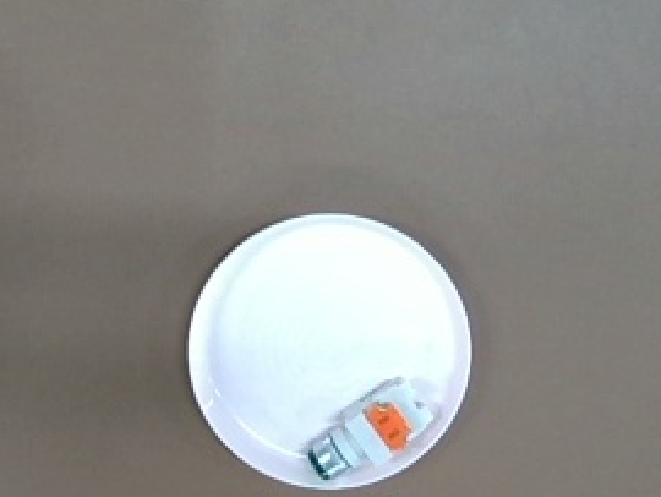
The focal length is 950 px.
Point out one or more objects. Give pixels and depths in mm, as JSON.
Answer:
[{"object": "white plate", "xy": [265, 319], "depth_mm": 623}]

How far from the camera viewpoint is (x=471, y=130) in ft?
2.022

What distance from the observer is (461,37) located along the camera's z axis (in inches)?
23.94

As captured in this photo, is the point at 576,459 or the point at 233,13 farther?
the point at 576,459

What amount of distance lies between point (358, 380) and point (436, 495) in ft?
0.331

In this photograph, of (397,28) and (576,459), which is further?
(576,459)

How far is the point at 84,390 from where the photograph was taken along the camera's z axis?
0.638 metres

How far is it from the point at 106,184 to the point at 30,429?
17.7 centimetres

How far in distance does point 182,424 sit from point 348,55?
0.270 m

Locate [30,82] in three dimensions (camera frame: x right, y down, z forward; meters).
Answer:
(-0.194, -0.108, 0.609)

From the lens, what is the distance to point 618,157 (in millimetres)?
619

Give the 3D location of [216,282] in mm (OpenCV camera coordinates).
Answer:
(-74, 22, 611)

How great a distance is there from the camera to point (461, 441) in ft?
2.116

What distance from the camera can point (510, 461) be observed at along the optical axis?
0.647 meters

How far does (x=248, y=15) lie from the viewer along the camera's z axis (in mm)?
605

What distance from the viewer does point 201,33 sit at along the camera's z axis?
606mm

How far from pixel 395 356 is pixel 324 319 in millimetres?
53
